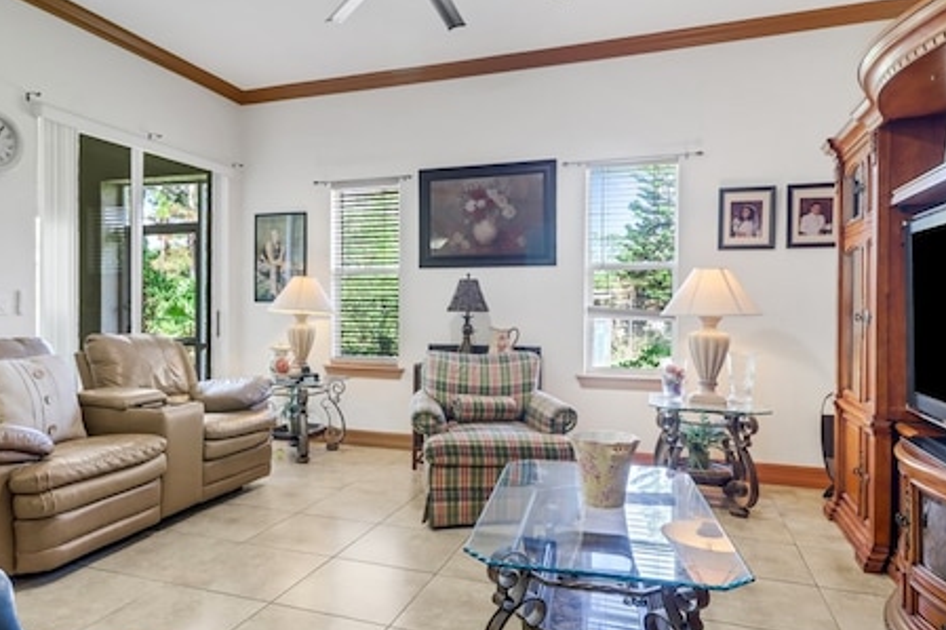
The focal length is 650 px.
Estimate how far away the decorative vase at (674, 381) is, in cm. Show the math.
Endpoints: (672, 360), (672, 402)
Physical size ≈ 26.7 cm
Size in the image = 402 - 360 = 42 px
Distance from the camera = focal length × physical size / size in the image = 650 × 26.7 / 42 = 413.2 cm
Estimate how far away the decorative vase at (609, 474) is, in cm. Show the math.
Endpoints: (605, 430), (605, 509)
Physical size ≈ 27.2 cm
Size in the image = 509 - 430 = 79 px
Distance from the camera = focal length × physical size / size in the image = 650 × 27.2 / 79 = 223.8 cm
